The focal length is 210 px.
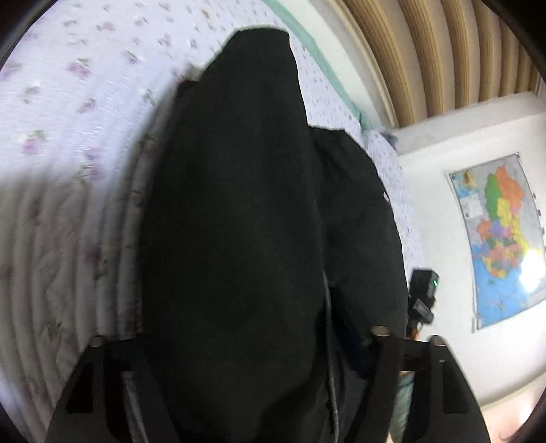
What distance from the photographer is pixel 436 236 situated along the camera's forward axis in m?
0.847

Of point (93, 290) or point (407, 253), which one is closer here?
point (93, 290)

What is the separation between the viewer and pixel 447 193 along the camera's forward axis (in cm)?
81.8

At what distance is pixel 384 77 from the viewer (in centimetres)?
56.9

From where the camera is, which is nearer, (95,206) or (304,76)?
(95,206)

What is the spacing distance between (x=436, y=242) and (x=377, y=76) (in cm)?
83.9

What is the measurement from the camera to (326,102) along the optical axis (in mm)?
471

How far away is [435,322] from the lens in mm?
784

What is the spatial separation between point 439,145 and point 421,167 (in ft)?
0.593

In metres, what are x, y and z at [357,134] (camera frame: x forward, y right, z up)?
(0.701, 0.337, 0.378)

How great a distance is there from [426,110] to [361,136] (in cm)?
45.1

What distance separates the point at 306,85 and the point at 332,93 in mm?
235

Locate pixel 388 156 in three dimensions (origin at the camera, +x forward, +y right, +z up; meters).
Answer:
(0.763, 0.511, 0.330)

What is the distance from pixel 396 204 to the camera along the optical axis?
2.349 ft

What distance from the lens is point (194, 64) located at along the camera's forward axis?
12.2 centimetres

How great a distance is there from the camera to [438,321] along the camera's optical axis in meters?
0.776

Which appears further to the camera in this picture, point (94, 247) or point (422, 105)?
point (422, 105)

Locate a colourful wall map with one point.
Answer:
(502,239)
